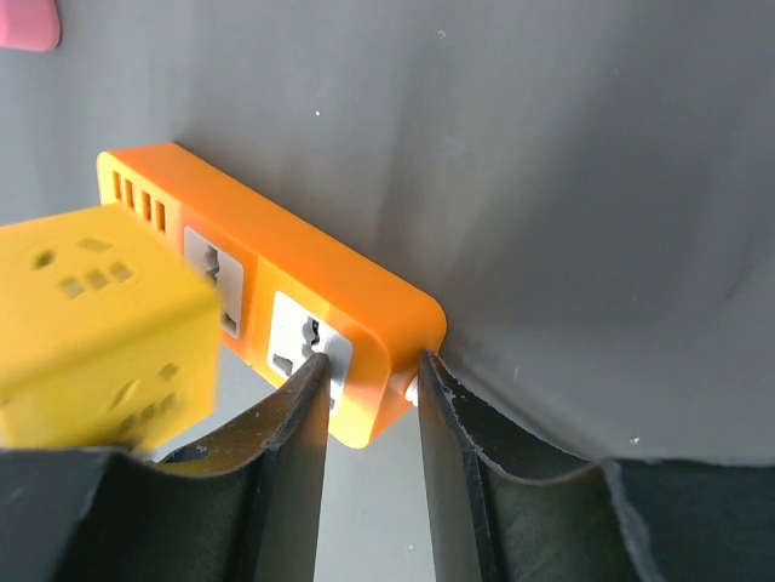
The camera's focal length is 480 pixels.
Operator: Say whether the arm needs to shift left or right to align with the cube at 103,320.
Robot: Left
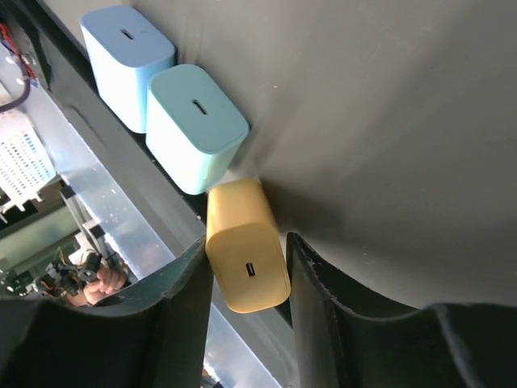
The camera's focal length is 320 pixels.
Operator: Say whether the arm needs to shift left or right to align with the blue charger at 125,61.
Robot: Left
